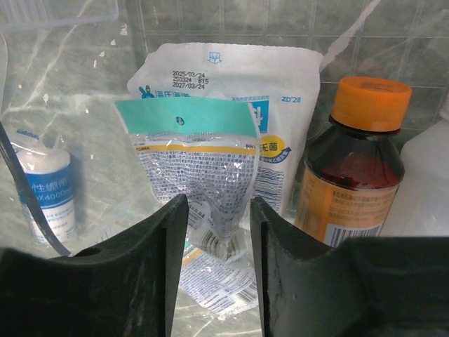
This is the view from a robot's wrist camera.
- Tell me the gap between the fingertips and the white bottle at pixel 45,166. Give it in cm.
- 13.3 centimetres.
